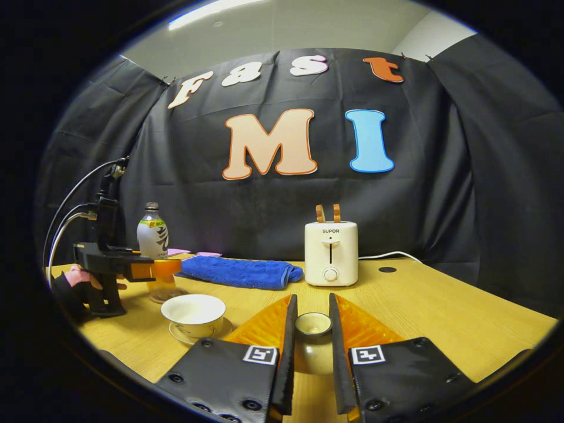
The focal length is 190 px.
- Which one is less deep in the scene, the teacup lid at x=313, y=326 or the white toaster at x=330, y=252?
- the teacup lid
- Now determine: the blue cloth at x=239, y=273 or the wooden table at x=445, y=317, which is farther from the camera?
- the blue cloth
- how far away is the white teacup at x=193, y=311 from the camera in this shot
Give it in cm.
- 19.2 cm
